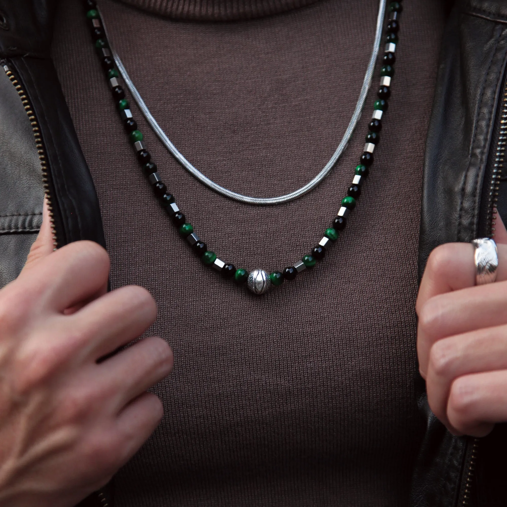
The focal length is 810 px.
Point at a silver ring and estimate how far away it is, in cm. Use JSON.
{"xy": [485, 260], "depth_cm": 39.3}
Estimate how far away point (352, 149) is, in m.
0.503
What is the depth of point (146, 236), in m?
0.476
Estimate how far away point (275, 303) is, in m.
0.468
